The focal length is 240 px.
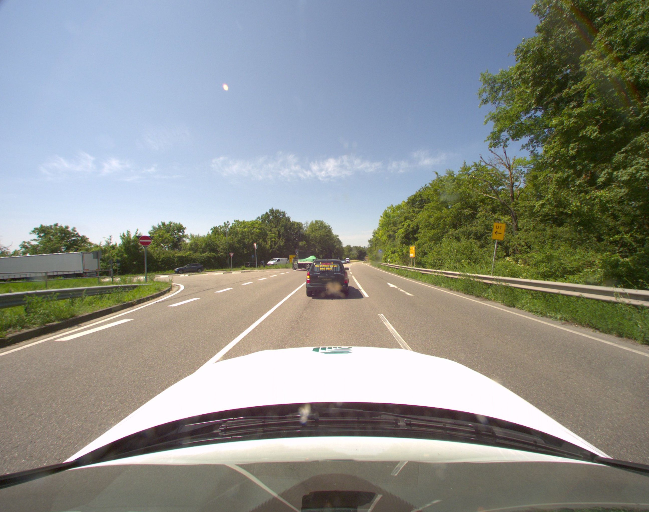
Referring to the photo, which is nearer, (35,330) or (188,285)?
(35,330)

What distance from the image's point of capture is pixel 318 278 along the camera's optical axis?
885 centimetres

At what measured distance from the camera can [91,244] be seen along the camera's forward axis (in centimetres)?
4850

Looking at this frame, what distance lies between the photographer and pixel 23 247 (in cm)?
3997

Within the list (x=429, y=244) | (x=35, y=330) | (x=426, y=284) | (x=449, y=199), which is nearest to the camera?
(x=35, y=330)

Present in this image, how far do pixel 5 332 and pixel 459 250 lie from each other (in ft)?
57.4

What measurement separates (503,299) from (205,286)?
1332cm

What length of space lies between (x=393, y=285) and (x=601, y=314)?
8.33 meters

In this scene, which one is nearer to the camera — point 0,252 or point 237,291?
point 237,291

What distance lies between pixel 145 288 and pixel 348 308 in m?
9.72

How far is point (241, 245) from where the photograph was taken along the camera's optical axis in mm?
53821

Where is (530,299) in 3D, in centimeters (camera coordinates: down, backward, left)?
(120, -663, -550)

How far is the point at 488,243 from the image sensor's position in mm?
14767

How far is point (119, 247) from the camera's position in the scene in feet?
130

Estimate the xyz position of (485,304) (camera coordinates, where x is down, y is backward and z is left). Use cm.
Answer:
(151, -748, -481)

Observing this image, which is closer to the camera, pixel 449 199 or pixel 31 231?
pixel 449 199

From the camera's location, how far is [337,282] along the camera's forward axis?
8861mm

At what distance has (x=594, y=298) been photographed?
5.21m

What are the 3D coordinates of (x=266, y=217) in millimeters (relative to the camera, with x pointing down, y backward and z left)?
(-9816, -64850, 16838)

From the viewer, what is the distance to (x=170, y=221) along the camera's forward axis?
50250 mm

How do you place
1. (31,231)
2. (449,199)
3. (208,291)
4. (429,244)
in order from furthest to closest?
(31,231), (429,244), (449,199), (208,291)

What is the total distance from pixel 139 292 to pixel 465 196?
20.9 metres

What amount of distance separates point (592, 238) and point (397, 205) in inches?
1659
